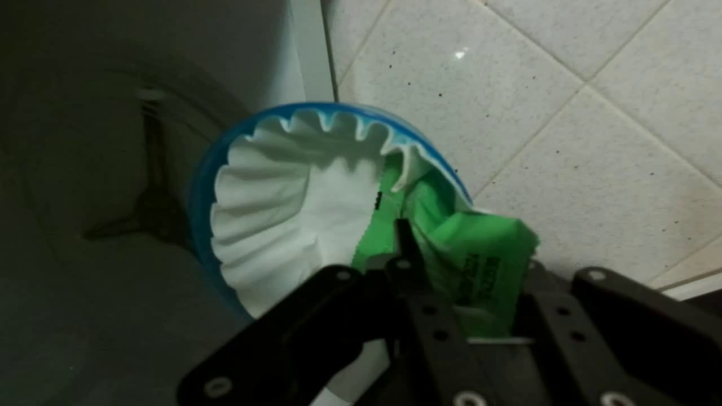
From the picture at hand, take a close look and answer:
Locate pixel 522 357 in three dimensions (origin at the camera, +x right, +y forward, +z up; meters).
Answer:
(0.035, 0.092, -0.034)

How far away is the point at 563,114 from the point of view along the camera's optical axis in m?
0.22

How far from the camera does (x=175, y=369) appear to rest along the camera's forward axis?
1.125 feet

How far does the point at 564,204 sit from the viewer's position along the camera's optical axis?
0.24 m

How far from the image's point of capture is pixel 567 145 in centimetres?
22.9

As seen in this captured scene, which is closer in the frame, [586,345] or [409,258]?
[586,345]

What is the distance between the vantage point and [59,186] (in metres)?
0.30

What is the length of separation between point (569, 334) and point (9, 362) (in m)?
0.42

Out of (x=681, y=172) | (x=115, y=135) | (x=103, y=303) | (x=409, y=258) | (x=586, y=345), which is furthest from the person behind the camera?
(x=103, y=303)

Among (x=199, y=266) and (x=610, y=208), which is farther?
(x=199, y=266)

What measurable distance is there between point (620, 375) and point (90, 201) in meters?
0.34

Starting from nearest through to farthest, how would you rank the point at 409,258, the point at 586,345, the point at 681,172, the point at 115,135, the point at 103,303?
the point at 586,345 → the point at 409,258 → the point at 681,172 → the point at 115,135 → the point at 103,303

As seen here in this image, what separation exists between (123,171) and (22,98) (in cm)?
8.3

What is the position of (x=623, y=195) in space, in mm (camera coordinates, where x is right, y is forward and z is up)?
(144, 230, 5)

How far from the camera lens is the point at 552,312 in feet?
0.32

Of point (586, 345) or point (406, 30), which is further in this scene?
point (406, 30)

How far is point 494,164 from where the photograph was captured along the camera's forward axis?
0.25m

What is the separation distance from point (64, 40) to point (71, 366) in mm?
268

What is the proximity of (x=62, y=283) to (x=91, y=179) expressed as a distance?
11.6 centimetres

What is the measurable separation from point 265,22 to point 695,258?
0.26 meters

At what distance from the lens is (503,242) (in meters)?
0.12

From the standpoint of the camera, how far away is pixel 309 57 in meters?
0.21

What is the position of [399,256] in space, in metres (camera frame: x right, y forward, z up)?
(0.011, 0.134, -0.017)
